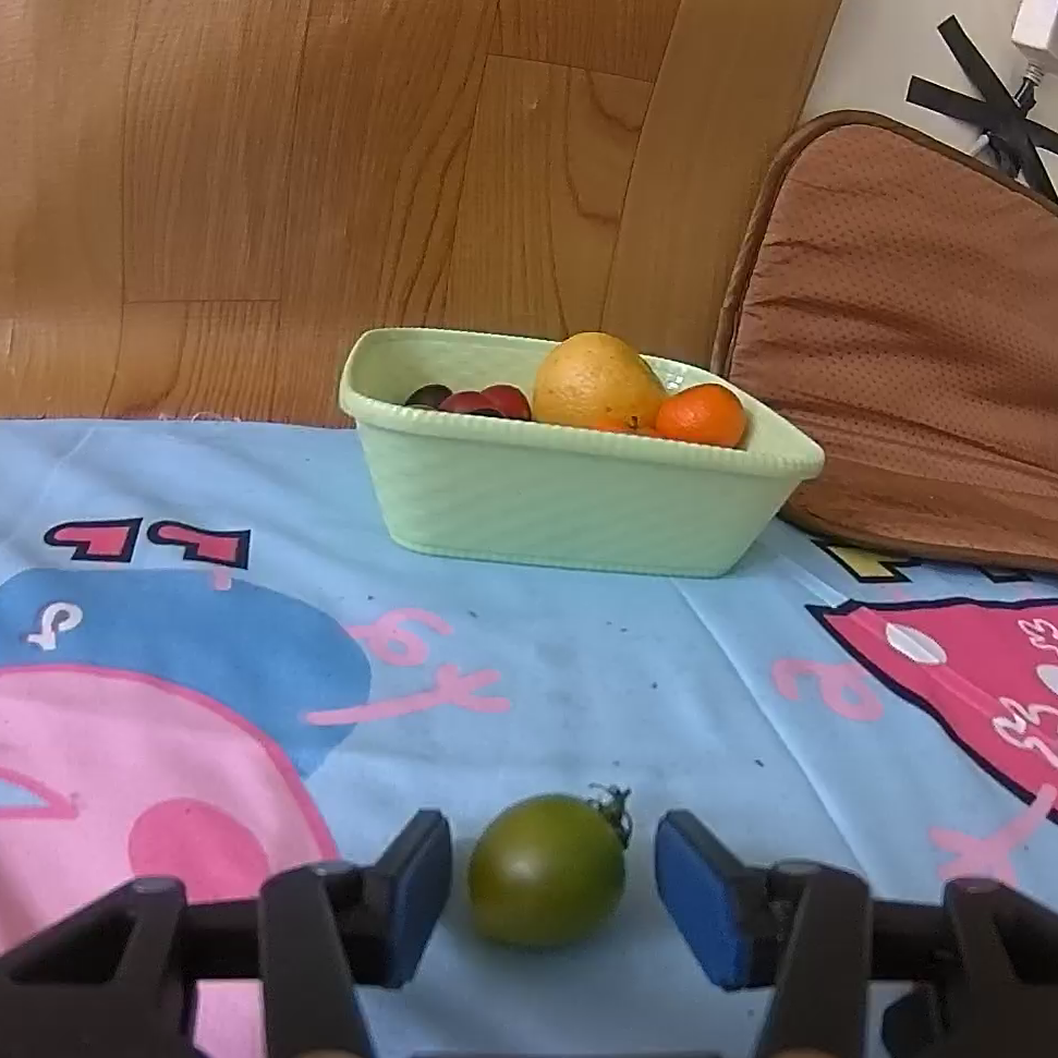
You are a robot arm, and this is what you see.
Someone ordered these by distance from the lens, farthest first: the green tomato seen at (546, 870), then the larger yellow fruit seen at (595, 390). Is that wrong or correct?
wrong

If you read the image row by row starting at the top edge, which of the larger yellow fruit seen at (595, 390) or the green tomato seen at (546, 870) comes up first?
the larger yellow fruit

